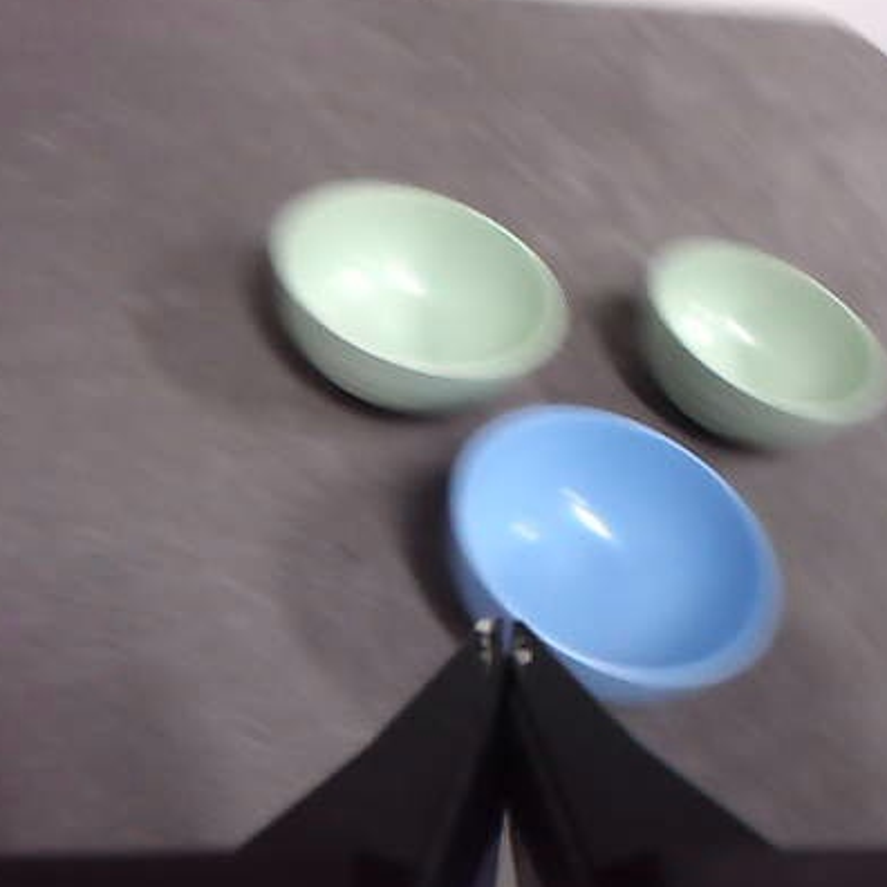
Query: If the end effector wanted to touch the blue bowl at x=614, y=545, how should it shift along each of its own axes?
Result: Right by 2.0 inches; down by 5.2 inches; forward by 12.0 inches
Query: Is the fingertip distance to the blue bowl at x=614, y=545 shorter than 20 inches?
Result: Yes
